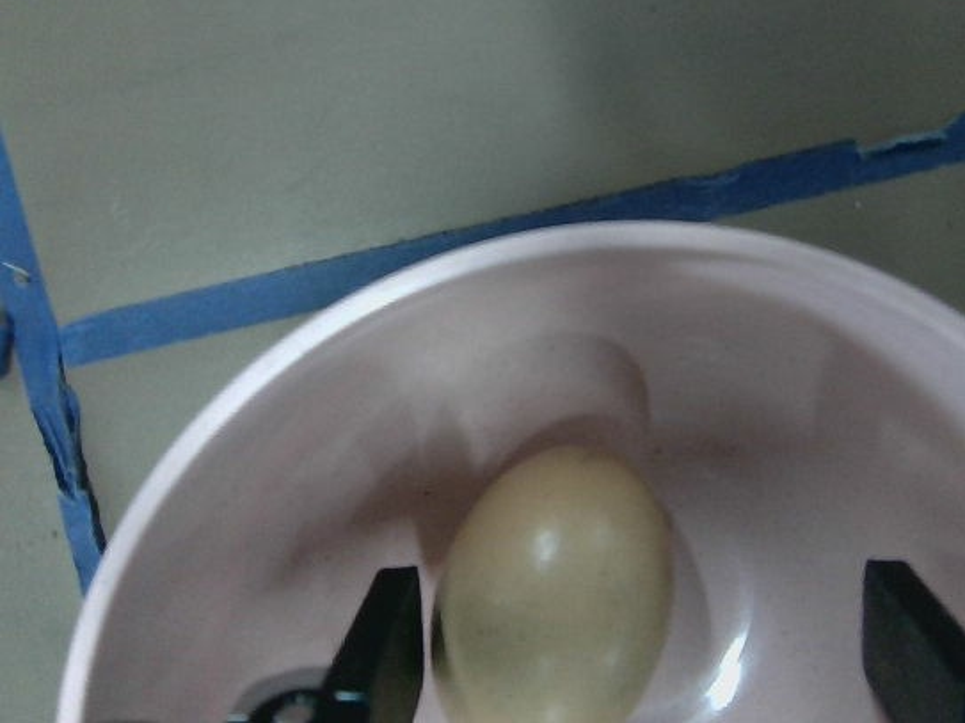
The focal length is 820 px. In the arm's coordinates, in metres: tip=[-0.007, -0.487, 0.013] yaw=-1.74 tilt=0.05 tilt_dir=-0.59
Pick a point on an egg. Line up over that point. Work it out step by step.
Egg: at (551, 579)
Going straight down, the gripper lands at: (637, 594)
Offset right in the picture: about -0.017 m
Offset up in the picture: about 0.011 m
Picture right, in the arm's axes = (cos(yaw), sin(yaw)) = (cos(-1.74), sin(-1.74)) = (-0.168, -0.986)
Picture up, in the arm's axes = (-sin(yaw), cos(yaw)) = (0.986, -0.168)
Move = offset right * picture right + offset up * picture up = -0.017 * (-0.168, -0.986) + 0.011 * (0.986, -0.168) = (0.014, 0.015) m
Goal = tip + move = (-0.007, -0.487) + (0.014, 0.015) = (0.007, -0.472) m
Distance to move = sqrt(0.014^2 + 0.015^2) = 0.021 m
Lined up already (within 0.02 m)? 0.021 >= 0.02, so no
